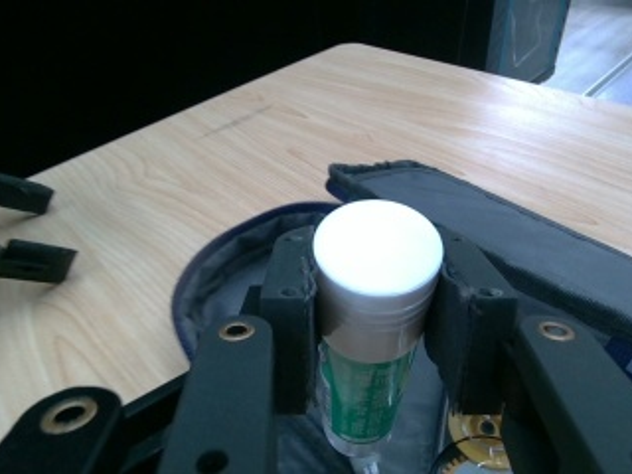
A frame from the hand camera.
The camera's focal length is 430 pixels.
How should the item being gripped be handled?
Keep it upright and don't squeeze too hard
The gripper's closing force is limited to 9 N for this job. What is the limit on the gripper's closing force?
9 N
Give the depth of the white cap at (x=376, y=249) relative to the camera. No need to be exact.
9 cm from the camera.
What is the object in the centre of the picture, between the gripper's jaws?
A small white-topped bottle
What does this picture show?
A black robotic gripper holds a small bottle with a white top and a green label above an open dark grey fabric case on a wooden table.
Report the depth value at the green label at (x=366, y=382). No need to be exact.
The camera is 10 cm from the green label at (x=366, y=382).
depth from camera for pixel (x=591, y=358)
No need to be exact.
Close to 6 cm.
